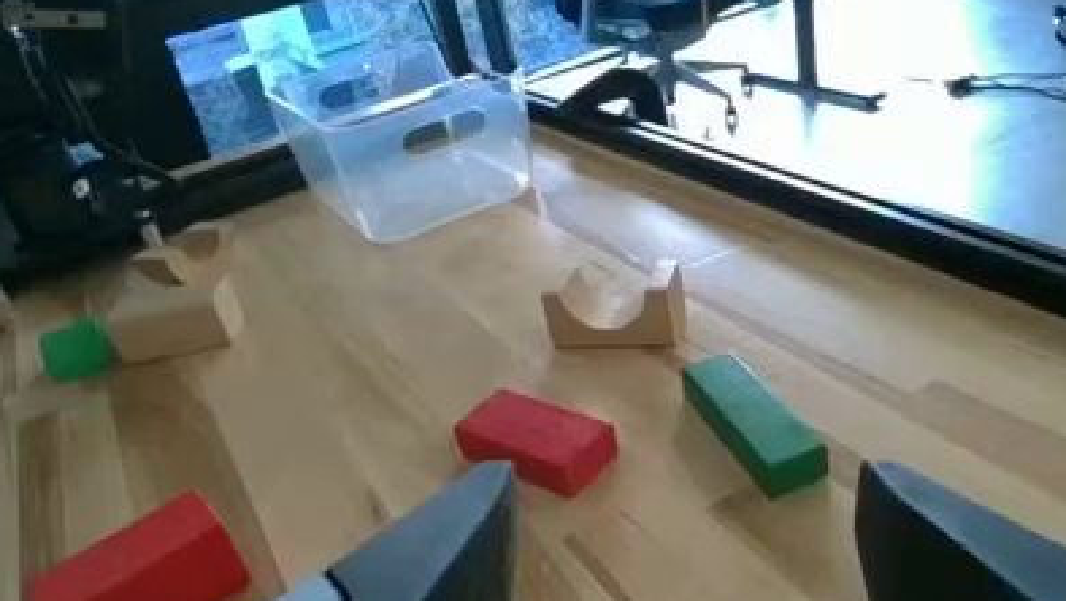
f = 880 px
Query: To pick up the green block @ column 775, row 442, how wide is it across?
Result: roughly 2.7cm
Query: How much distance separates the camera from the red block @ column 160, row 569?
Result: roughly 29.8cm
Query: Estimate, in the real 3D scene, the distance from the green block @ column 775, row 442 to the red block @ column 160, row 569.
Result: roughly 21.8cm
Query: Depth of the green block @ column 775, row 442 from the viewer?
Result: roughly 31.9cm
